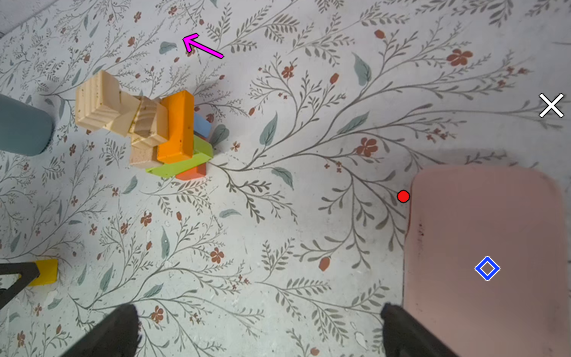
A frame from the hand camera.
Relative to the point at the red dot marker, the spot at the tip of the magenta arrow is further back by 117 mm.
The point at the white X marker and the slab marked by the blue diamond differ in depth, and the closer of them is the slab marked by the blue diamond.
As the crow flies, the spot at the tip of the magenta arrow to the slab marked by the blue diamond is 361 mm.
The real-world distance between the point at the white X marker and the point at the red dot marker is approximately 104 mm.
